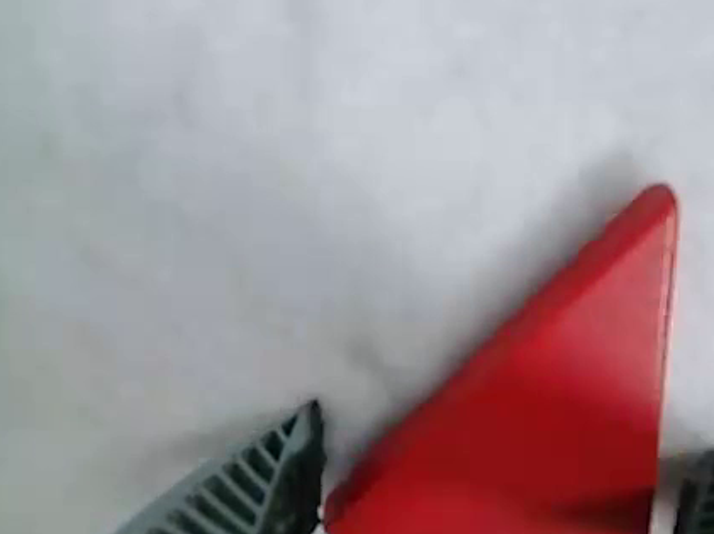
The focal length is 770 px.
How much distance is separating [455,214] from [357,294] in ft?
0.058

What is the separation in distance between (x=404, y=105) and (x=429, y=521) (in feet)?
0.204

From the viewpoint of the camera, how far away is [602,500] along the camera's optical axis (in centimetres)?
11.5

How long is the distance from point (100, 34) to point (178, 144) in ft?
0.052

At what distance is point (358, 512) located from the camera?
116mm

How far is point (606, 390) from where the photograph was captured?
0.347 ft

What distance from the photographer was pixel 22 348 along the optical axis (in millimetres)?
112

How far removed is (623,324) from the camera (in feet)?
0.331

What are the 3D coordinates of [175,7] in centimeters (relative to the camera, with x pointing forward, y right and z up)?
(9.3, -2.2, 3.1)

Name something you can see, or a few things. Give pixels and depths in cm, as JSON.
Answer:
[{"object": "red triangle", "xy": [541, 450], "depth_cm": 11.0}]

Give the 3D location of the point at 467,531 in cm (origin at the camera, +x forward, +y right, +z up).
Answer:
(11.8, 1.7, -4.0)

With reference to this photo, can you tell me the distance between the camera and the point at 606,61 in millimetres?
94

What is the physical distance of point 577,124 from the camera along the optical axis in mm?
97

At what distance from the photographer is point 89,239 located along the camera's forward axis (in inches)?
4.13

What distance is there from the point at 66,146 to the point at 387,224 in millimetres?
43
